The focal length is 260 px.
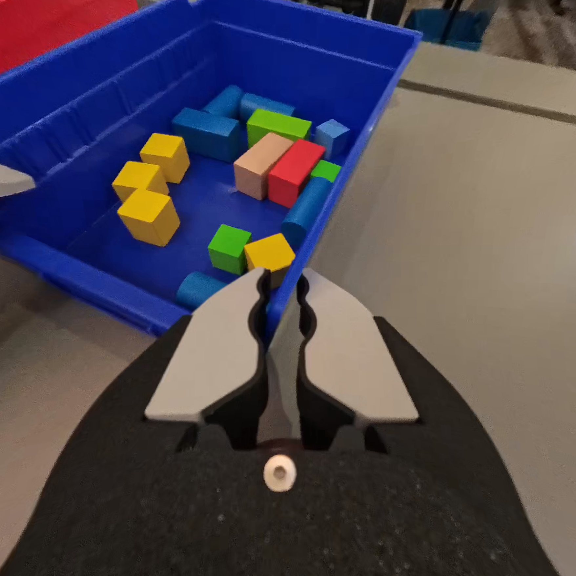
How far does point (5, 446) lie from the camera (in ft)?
0.493

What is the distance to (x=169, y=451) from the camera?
0.055 meters

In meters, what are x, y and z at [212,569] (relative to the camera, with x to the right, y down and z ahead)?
(-0.011, 0.041, 0.038)

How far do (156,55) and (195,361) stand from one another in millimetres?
284

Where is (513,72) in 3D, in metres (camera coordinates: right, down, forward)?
(0.364, -0.348, 0.441)

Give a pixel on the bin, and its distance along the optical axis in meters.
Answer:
(275, 54), 0.268 meters

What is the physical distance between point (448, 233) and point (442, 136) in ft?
0.529

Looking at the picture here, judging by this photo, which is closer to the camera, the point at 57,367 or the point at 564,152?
the point at 57,367

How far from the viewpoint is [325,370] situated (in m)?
0.074

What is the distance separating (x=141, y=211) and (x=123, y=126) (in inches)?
3.35

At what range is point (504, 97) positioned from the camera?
15.66 inches

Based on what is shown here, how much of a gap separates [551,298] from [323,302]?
0.827 ft

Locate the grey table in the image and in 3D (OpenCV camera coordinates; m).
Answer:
(462, 248), at (0.165, -0.036, 0.254)

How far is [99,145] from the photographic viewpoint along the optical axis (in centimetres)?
21.2

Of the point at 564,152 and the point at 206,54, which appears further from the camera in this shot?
the point at 564,152

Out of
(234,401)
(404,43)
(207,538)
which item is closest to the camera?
(207,538)

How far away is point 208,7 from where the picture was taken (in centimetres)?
26.0

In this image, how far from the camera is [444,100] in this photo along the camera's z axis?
15.14 inches

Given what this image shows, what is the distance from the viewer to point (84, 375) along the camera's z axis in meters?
0.173
